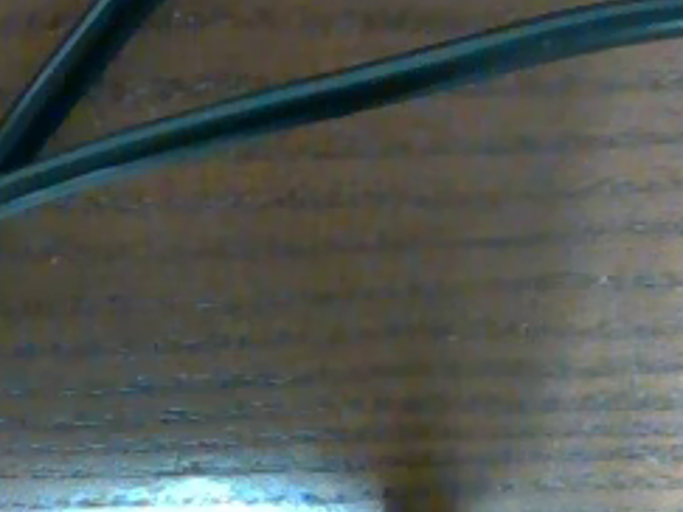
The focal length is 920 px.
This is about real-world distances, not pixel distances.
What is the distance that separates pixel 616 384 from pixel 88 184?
0.187 feet

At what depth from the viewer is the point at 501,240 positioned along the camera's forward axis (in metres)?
0.091

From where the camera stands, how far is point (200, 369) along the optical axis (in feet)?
0.291

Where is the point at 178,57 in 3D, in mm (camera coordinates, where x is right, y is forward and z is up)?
(-14, 79, 17)

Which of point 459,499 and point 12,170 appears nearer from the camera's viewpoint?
point 12,170

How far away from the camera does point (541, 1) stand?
85 millimetres

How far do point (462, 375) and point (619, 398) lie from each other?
17 millimetres

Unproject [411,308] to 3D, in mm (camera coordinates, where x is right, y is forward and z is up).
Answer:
(6, 91, -5)

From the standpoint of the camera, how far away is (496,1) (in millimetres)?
84

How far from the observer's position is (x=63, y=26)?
0.076 metres

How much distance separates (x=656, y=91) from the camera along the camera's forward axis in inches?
3.53

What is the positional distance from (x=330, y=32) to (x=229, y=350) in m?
0.031

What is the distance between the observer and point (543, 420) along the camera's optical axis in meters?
0.099

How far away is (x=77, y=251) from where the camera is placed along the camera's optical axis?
8.2cm

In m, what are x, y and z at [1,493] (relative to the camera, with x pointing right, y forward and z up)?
(-0.035, 0.088, -0.024)

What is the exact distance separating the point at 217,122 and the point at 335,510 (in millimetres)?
43

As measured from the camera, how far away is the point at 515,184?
0.294 ft

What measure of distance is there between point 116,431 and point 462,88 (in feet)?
0.152

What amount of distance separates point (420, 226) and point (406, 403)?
0.019 meters

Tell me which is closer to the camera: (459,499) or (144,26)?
(144,26)
